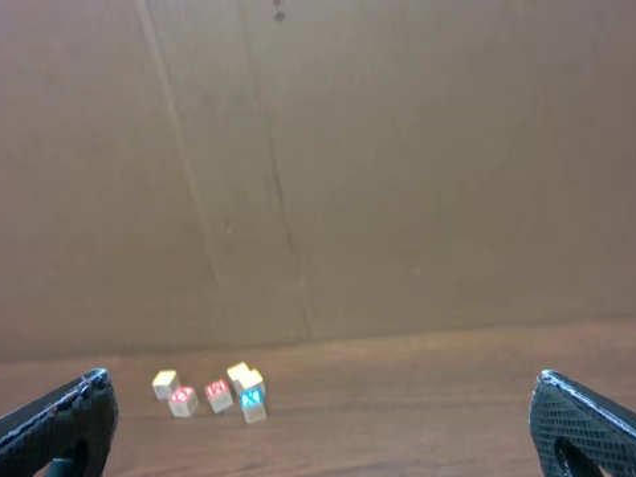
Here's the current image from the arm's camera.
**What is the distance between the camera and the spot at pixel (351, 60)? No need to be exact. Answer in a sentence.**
The depth of the spot at pixel (351, 60) is 23 in.

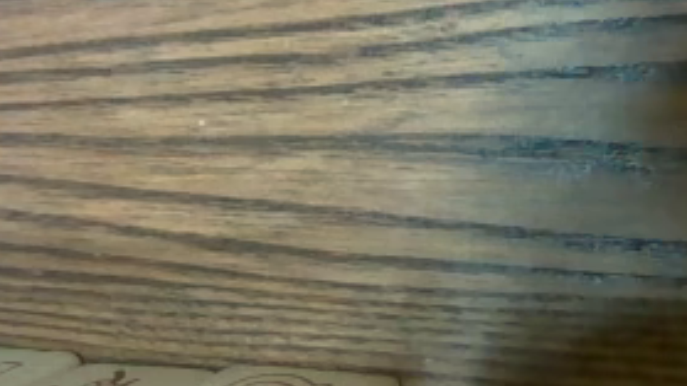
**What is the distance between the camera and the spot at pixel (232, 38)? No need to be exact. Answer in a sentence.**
The depth of the spot at pixel (232, 38) is 4 in.

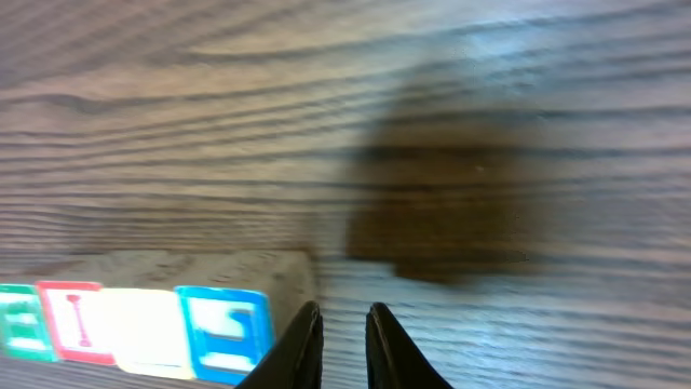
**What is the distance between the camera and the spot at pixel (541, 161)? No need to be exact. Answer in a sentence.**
The depth of the spot at pixel (541, 161) is 4 in.

